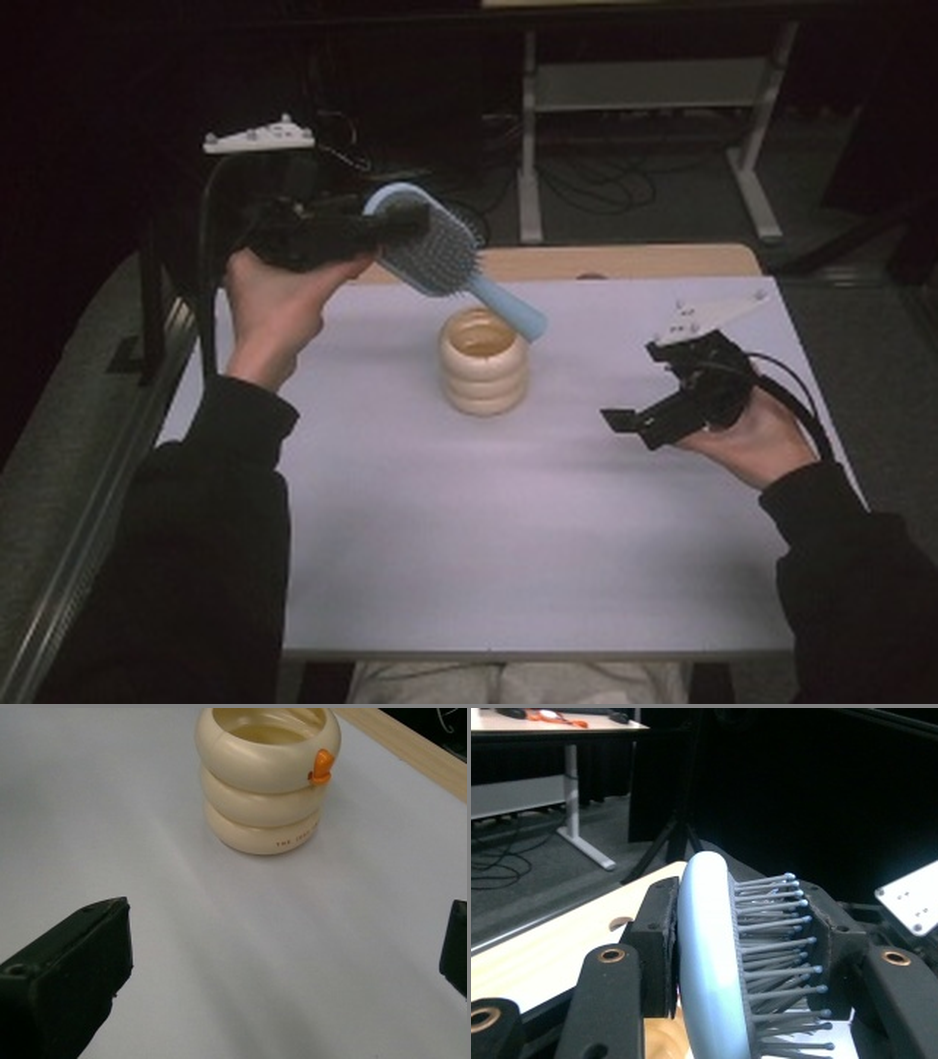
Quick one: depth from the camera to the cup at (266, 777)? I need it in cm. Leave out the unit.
20
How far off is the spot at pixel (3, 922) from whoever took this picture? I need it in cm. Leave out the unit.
24
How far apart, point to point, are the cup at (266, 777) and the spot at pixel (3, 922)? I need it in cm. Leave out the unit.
22
